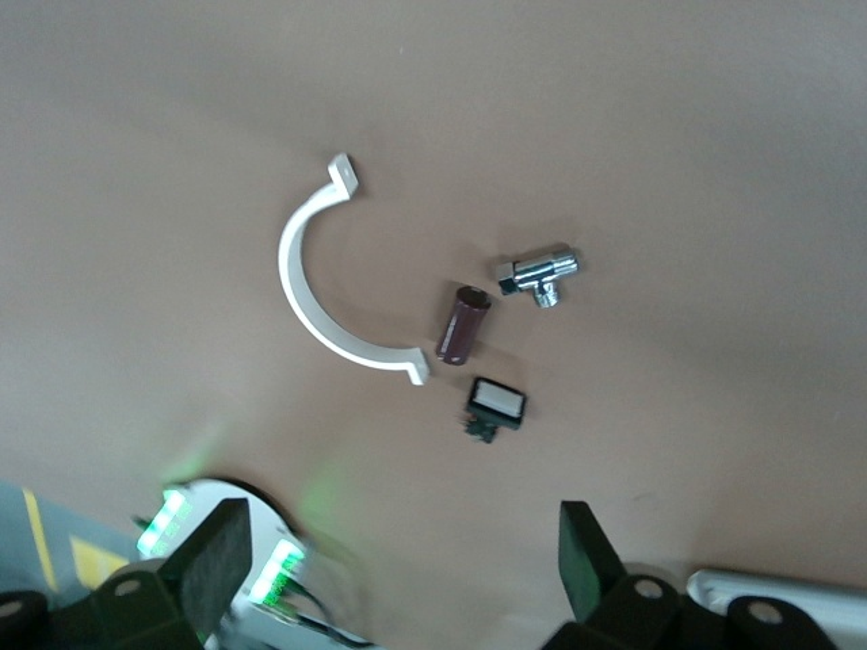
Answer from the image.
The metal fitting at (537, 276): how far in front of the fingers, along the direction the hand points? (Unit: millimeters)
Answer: About 226 millimeters, forward only.
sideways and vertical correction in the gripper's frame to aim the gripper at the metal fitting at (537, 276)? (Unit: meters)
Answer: Move the gripper 0.082 meters right and 0.082 meters up.
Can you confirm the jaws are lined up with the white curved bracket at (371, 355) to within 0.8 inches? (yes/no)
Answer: no
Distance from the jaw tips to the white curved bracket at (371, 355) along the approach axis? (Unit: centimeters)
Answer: It's 30.1 centimeters.
